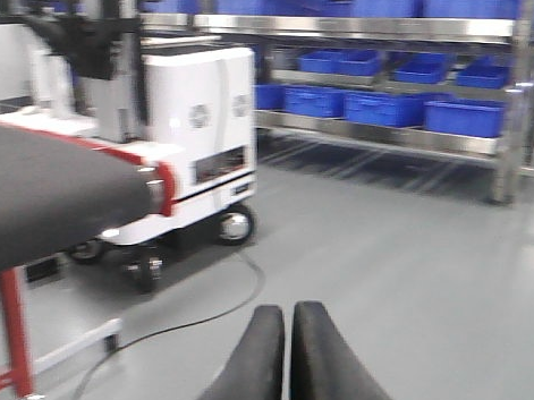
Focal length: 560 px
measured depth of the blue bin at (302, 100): 3.33 m
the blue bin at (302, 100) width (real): 0.17 m
